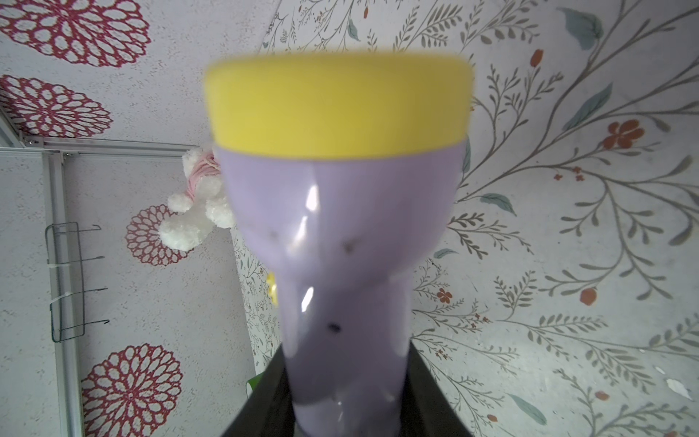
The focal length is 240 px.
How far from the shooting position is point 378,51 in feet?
0.872

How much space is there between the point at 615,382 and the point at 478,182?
0.146m

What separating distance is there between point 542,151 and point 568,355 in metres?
0.134

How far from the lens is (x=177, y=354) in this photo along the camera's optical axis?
0.665 metres

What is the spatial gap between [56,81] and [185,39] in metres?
0.262

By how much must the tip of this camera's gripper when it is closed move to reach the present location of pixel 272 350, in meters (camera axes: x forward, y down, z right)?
(0.502, 0.261, -0.181)

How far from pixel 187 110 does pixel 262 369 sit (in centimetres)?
67.2

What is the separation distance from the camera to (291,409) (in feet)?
0.251

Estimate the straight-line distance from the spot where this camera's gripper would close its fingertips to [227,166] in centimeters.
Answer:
7.7

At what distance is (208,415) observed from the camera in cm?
67.6

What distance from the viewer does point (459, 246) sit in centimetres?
22.0

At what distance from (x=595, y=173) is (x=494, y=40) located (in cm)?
11.2

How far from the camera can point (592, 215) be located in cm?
15.5

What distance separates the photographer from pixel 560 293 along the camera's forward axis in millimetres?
170

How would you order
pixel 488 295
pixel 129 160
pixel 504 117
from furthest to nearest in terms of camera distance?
pixel 129 160 → pixel 488 295 → pixel 504 117

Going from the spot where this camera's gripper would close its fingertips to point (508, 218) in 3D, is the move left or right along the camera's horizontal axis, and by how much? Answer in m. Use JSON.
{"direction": "right", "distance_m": 0.125}

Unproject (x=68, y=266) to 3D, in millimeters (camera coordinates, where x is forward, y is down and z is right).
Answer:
(564, 114, -644)

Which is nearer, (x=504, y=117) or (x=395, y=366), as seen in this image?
(x=395, y=366)

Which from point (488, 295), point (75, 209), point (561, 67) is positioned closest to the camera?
point (561, 67)

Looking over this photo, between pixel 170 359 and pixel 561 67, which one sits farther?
pixel 170 359

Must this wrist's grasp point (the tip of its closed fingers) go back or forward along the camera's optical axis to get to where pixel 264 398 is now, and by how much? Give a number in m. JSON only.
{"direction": "back", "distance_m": 0.030}

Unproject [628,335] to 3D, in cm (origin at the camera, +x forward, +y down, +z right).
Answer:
(14.8, 6.9, 17.1)

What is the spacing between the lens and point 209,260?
77.2 cm

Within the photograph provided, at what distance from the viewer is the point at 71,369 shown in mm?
528

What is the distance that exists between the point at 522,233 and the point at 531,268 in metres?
0.025

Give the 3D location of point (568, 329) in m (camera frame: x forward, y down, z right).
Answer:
(0.169, 0.075, 0.154)

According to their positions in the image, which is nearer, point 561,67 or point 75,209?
point 561,67
